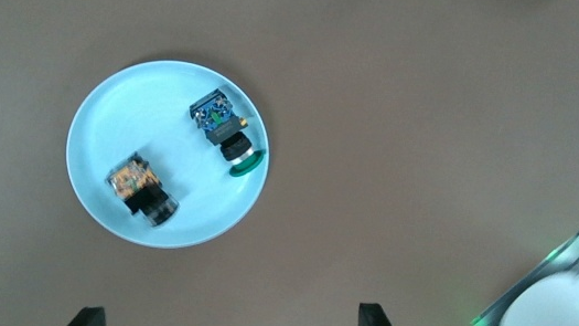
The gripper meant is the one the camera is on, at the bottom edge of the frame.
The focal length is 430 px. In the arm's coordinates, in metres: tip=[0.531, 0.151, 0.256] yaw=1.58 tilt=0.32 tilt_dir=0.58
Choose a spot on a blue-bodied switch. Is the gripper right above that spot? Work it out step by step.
Blue-bodied switch: at (225, 133)
Going straight down, the gripper lands at: (202, 131)
Offset right in the image ≈ 0.020 m
Offset up in the image ≈ -0.003 m
Image right, in the arm's axes = (cos(yaw), sin(yaw)) = (cos(1.58), sin(1.58)) = (-0.009, 1.000)
Image up, in the arm's axes = (-sin(yaw), cos(yaw)) = (-1.000, -0.009)
Move = offset right · image right + offset up · image up = 0.020 · (-0.009, 1.000) + (-0.003) · (-1.000, -0.009) = (0.003, 0.020) m
Target = tip + move = (0.531, 0.151) + (0.003, 0.020) = (0.534, 0.171) m
Distance to move = √(0.003² + 0.020²) = 0.02022 m
Lined up (within 0.02 m)? 0.02022 ≥ 0.02, so no
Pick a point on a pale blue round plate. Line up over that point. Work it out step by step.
Pale blue round plate: at (93, 179)
Going straight down, the gripper lands at: (202, 131)
Offset right in the image ≈ -0.105 m
Offset up in the image ≈ -0.047 m
Image right, in the arm's axes = (cos(yaw), sin(yaw)) = (cos(1.58), sin(1.58)) = (-0.009, 1.000)
Image up, in the arm's axes = (-sin(yaw), cos(yaw)) = (-1.000, -0.009)
Move = offset right · image right + offset up · image up = -0.105 · (-0.009, 1.000) + (-0.047) · (-1.000, -0.009) = (0.048, -0.105) m
Target = tip + move = (0.531, 0.151) + (0.048, -0.105) = (0.579, 0.046) m
Distance to move = √(0.048² + (-0.105)²) = 0.115 m
Lined up to begin with (within 0.02 m)? 0.115 ≥ 0.02, so no
